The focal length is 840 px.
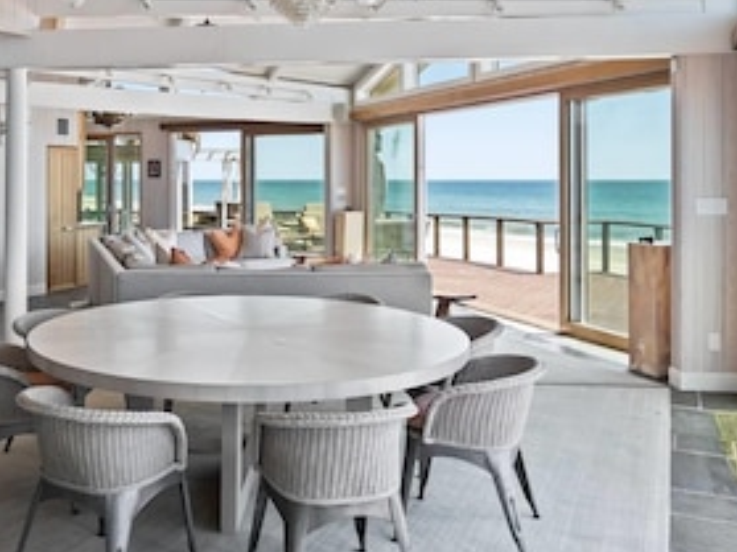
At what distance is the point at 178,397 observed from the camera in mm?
2628

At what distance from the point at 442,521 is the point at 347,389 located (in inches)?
41.0

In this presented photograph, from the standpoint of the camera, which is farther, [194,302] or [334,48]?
[334,48]

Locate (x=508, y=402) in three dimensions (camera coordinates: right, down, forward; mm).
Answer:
(462, 420, 3027)

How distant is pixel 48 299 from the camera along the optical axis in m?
9.01

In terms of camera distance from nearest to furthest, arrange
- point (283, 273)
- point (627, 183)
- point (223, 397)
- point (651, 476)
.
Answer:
point (223, 397)
point (651, 476)
point (283, 273)
point (627, 183)

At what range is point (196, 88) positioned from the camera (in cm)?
996

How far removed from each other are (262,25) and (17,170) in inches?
83.1

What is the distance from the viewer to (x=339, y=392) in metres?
2.68

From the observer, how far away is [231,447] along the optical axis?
3.19 m

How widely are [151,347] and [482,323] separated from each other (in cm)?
165

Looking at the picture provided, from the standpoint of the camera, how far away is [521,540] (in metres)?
3.23

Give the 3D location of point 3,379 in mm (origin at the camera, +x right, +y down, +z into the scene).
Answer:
(-1326, 372, 2951)

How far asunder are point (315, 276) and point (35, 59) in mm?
2623

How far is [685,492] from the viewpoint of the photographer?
12.9 ft

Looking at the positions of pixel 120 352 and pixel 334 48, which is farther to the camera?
pixel 334 48

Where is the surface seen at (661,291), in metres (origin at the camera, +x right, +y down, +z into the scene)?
(1.94, 0.07, 6.00)

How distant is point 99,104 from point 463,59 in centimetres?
498

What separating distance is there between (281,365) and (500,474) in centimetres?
87

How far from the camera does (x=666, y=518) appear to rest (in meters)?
3.62

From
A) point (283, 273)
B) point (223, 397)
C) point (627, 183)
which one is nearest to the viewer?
point (223, 397)

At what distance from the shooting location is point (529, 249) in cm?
1216

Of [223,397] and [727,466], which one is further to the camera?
[727,466]
